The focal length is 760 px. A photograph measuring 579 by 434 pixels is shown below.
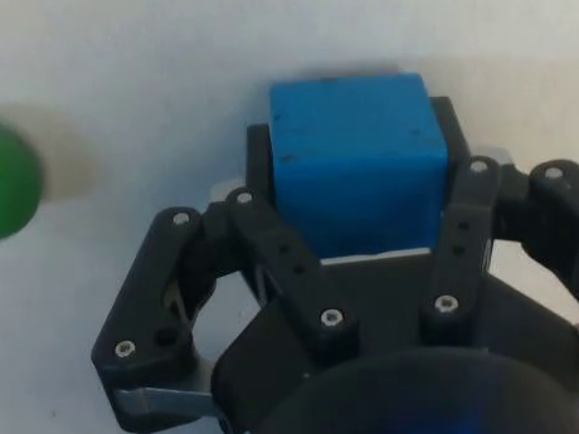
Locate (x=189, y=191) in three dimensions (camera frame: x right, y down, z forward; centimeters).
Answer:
(-4.0, -1.0, 30.1)

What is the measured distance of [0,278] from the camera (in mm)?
328

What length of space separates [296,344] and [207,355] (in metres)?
0.227

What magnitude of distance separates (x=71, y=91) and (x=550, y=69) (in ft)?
0.549

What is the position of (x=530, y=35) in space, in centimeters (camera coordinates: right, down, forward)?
(8.0, -6.0, 26.4)

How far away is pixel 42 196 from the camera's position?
30.1 centimetres

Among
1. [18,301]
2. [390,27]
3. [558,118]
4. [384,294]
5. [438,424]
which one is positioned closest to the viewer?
[438,424]

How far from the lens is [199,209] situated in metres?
0.306

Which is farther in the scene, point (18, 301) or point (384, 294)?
point (18, 301)

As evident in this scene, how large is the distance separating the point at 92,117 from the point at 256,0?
0.074 metres

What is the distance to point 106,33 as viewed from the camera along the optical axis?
0.850 feet

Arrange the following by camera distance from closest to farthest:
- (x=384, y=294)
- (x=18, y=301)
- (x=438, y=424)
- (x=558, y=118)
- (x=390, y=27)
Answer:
1. (x=438, y=424)
2. (x=384, y=294)
3. (x=390, y=27)
4. (x=558, y=118)
5. (x=18, y=301)

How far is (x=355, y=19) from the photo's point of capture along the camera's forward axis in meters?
0.258

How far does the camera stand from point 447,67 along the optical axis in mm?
270

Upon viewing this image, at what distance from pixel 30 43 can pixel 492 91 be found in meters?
0.161

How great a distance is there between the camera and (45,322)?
1.136ft

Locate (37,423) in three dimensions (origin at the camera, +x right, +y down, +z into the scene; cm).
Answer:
(-13.2, 10.8, 39.4)

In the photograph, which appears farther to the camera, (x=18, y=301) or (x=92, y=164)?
(x=18, y=301)

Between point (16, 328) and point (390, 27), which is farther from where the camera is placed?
point (16, 328)

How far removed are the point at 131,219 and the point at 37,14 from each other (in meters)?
0.089

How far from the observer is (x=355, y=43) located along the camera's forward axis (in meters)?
0.263

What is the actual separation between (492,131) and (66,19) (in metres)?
0.156

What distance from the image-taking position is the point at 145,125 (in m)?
0.282
